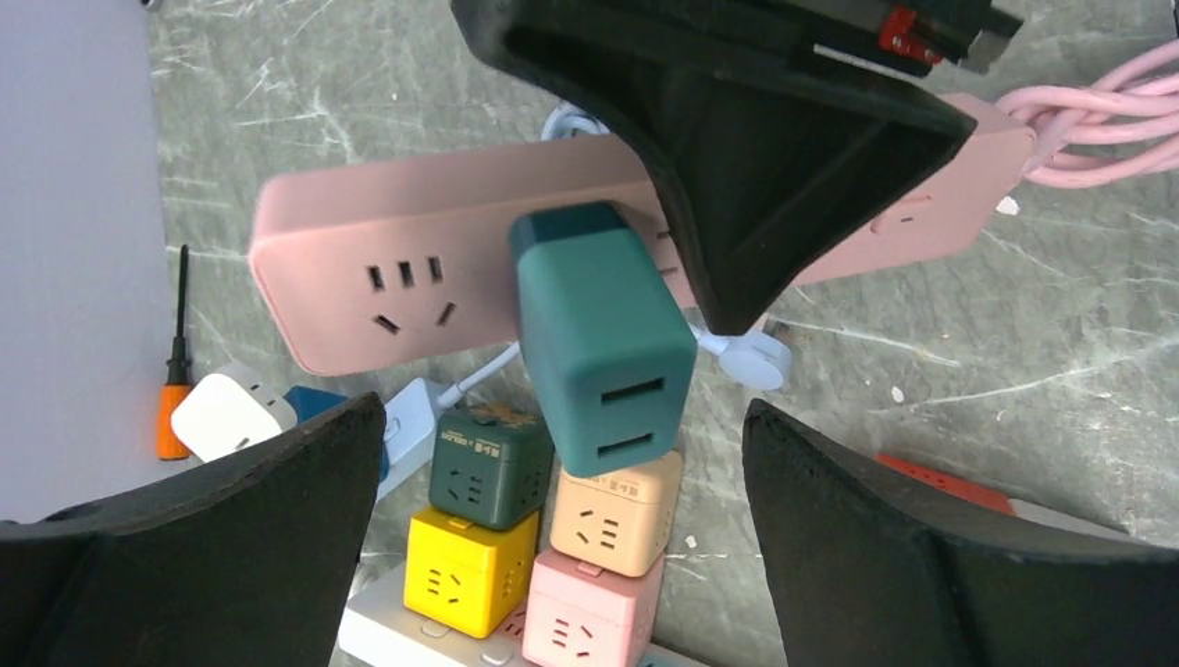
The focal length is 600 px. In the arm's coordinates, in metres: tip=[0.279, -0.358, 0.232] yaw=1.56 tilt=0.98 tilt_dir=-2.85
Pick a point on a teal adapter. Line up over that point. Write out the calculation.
Teal adapter: pixel (608, 341)
Going straight down, the gripper lands at: (729, 380)
Offset right in the image ≈ 0.027 m (as if seen from straight overhead; perspective puts the point's pixel left of the landing spot)
Offset up in the image ≈ 0.015 m
Image right, in the arm's axes = (cos(yaw), sin(yaw)) = (cos(1.56), sin(1.56)) = (0.011, 1.000)
Image up, in the arm's axes = (-sin(yaw), cos(yaw)) = (-1.000, 0.011)
Move = offset right * image right + offset up * image up = 0.027 * (0.011, 1.000) + 0.015 * (-1.000, 0.011) = (-0.015, 0.027) m
Goal = tip + move = (0.279, -0.358) + (-0.015, 0.027) = (0.264, -0.331) m
Distance to move = sqrt((-0.015)^2 + 0.027^2) = 0.031 m
Lined up to begin with (within 0.02 m)? 0.031 >= 0.02, so no
